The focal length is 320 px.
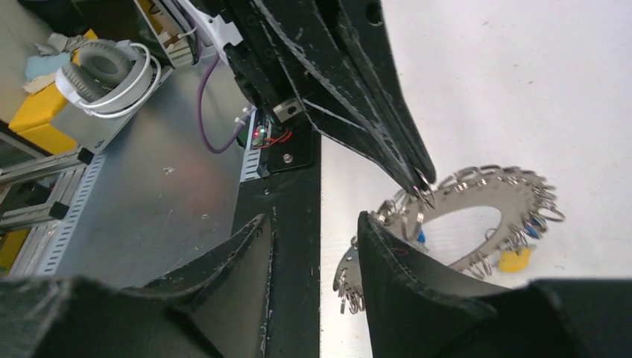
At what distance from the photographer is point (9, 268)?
0.575 metres

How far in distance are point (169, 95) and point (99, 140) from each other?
0.166 metres

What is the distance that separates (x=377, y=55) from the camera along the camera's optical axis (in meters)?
0.147

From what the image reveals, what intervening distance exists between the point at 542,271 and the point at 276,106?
33.2cm

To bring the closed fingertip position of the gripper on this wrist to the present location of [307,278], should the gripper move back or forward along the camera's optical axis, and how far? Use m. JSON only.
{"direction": "forward", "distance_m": 0.216}

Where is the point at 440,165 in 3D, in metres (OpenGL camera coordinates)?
(0.146, 0.020, -0.379)

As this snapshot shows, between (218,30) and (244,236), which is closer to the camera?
(244,236)

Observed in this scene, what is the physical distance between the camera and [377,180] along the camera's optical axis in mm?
399

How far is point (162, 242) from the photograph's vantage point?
0.472 m

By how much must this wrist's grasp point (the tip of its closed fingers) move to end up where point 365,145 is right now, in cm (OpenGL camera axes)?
(2.8, 3.8, -2.8)

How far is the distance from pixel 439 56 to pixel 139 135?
22.40 inches

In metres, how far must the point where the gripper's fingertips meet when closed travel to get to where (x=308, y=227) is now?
0.252

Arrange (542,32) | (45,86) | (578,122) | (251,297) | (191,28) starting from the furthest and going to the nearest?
(45,86) > (191,28) > (542,32) > (578,122) > (251,297)

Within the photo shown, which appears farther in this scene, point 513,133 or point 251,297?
point 513,133

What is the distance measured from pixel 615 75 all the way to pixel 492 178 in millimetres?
336

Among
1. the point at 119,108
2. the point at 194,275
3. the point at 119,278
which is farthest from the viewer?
the point at 119,108

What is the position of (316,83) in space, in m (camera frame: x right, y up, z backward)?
(0.000, 0.056, -0.183)

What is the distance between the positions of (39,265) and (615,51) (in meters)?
0.891

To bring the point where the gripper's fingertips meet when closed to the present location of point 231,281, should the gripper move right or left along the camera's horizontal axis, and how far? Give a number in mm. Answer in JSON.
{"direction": "left", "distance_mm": 19}

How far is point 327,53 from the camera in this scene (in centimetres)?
14.5

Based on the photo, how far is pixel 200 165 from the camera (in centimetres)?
52.8

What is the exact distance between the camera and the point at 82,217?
0.572m

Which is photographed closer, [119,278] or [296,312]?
[296,312]

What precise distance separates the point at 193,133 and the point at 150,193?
0.421 ft

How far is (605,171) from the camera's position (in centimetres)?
31.1

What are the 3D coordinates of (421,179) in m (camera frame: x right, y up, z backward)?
(0.051, 0.001, -0.156)

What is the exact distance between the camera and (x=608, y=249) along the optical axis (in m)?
0.280
